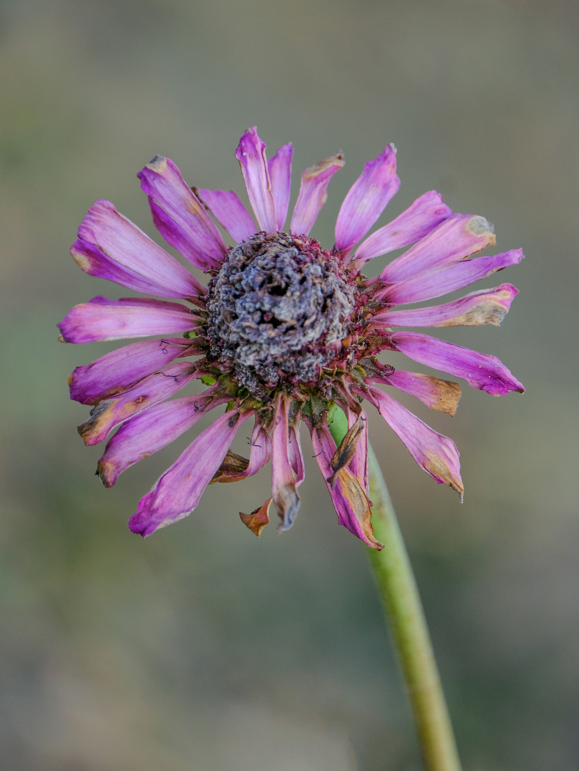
the drooping petal at pixel (448, 278) depth estimate: 3.3 inches
the flower at pixel (279, 331) depth: 3.2 inches
3D distance between the flower disc florets at pixel (279, 312) and the drooping petal at pixel (448, 278): 0.8 inches
d(the spot at (135, 264), the flower at pixel (279, 331)): 0.8 inches
distance from the spot at (376, 314) to the spot at (356, 500): 0.8 inches
